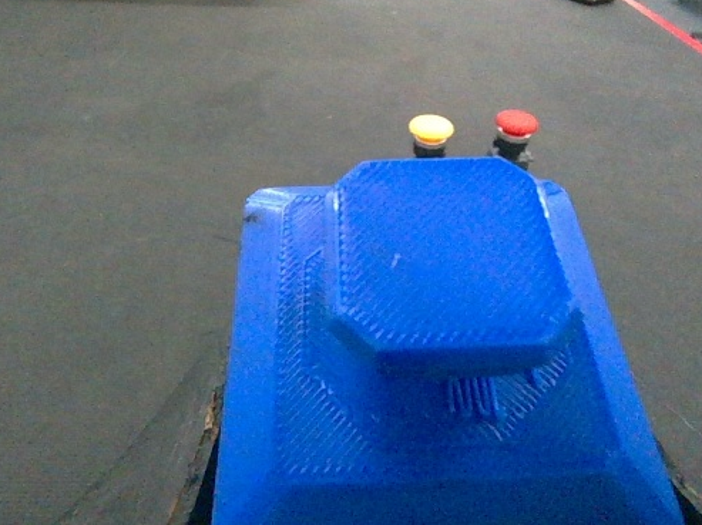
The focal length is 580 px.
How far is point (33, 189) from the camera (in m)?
0.544
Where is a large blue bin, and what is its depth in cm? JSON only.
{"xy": [363, 386], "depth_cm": 6.5}
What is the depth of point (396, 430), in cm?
6.3
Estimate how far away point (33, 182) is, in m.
0.554
